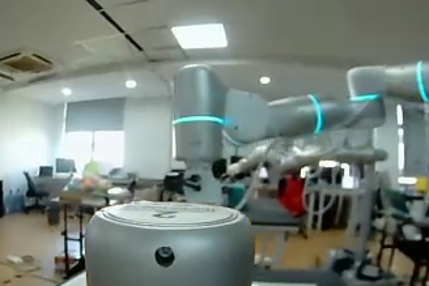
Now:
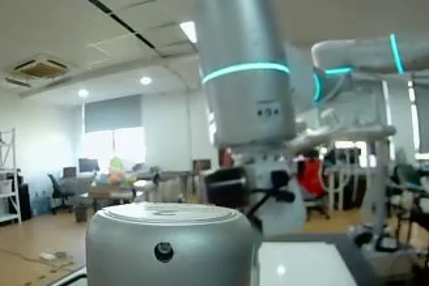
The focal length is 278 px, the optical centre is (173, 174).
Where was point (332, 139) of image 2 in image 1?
[320, 159]
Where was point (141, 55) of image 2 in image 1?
[129, 57]
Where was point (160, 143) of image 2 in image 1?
[139, 148]
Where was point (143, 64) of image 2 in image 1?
[129, 66]
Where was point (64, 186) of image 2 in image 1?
[39, 185]
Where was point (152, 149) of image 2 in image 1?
[131, 154]
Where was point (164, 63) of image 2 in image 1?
[151, 67]
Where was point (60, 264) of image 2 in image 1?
[27, 269]
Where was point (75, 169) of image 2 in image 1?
[51, 168]
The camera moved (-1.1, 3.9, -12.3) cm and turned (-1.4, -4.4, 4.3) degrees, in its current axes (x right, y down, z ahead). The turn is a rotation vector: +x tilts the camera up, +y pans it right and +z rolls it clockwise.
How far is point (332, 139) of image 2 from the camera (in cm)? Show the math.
Match in image 1: (320, 159)
Lens distortion: too large to triangulate
Depth ≈ 148.7 cm
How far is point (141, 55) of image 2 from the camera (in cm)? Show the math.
Match in image 1: (129, 57)
Lens distortion: too large to triangulate
Depth ≈ 393.9 cm
